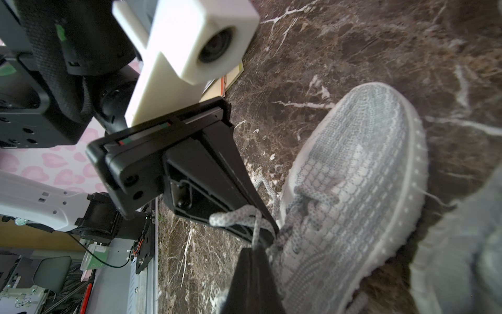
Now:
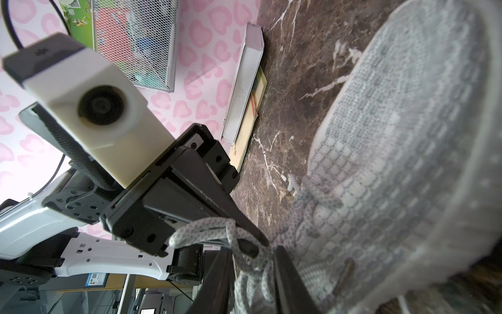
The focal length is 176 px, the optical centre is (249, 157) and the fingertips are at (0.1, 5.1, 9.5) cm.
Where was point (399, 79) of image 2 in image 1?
[360, 125]
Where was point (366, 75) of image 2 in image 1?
[341, 119]
